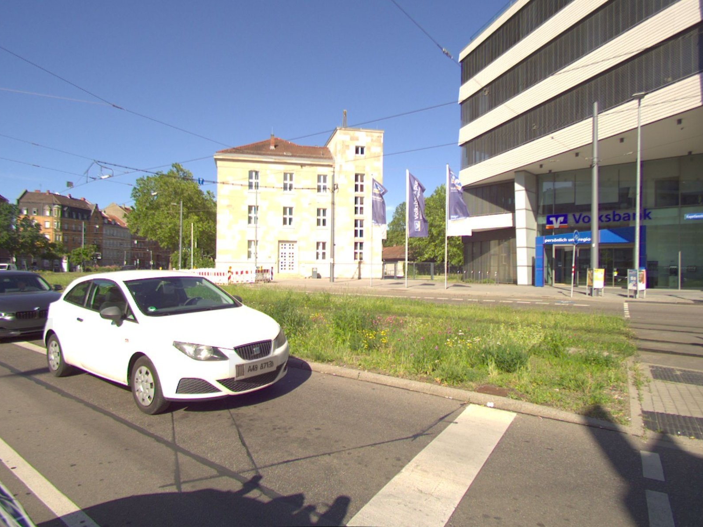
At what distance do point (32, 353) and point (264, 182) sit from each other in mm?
39294

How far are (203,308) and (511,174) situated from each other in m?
32.7

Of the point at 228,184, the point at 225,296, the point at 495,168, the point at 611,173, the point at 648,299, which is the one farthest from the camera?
the point at 228,184

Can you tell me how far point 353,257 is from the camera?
45.8 m

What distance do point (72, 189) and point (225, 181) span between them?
21.6 metres

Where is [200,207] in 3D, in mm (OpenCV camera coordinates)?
(-25836, -9261, 73660)

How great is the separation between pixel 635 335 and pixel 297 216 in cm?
3915

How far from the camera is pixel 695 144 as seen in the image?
25.9 m

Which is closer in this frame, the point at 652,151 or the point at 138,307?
the point at 138,307

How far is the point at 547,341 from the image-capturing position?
7.17 meters

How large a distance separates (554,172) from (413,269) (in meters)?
43.1

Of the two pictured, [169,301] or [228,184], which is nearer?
[169,301]

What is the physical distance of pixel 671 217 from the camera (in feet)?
95.8

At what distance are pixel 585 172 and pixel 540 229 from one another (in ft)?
15.9

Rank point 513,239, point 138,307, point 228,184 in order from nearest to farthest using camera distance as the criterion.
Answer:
1. point 138,307
2. point 513,239
3. point 228,184

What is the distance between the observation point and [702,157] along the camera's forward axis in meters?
28.0

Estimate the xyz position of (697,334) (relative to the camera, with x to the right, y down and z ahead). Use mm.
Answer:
(6999, 1406, 9213)

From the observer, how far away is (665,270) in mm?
32484

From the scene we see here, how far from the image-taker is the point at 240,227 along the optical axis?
4450 centimetres

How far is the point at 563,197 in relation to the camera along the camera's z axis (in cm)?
3294

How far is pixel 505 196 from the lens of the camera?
35.9 m

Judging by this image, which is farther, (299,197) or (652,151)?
(299,197)

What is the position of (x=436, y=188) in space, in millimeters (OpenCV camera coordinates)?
(14067, -12282, 74014)
